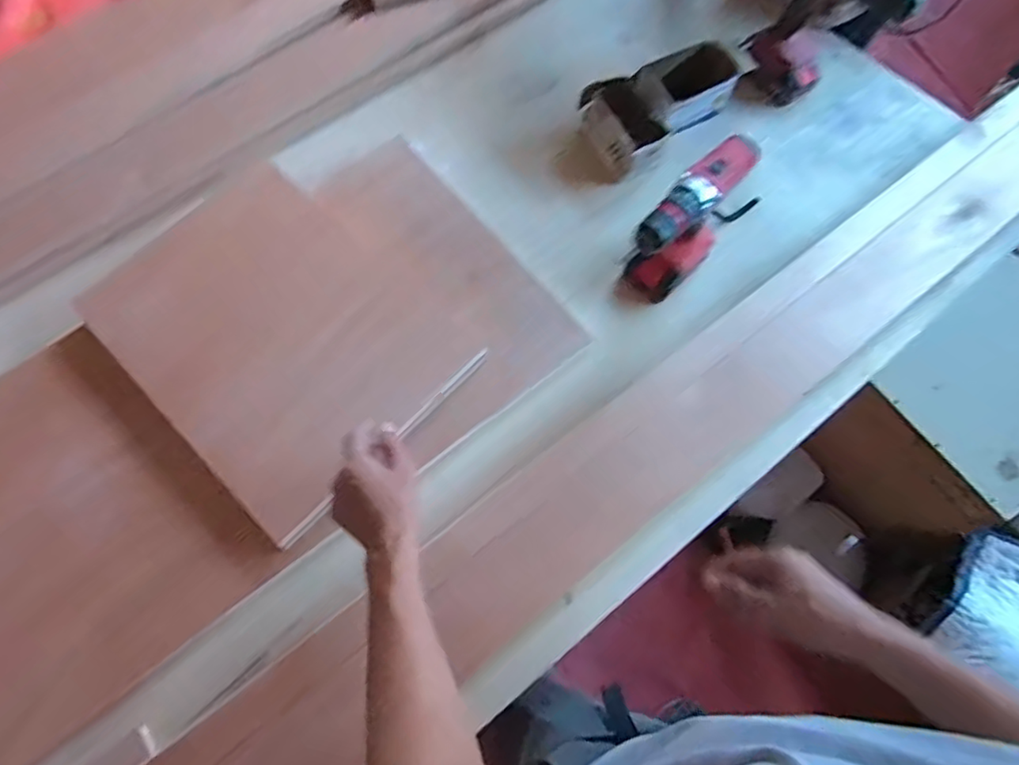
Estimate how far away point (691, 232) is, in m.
0.738
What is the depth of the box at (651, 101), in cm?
95.0
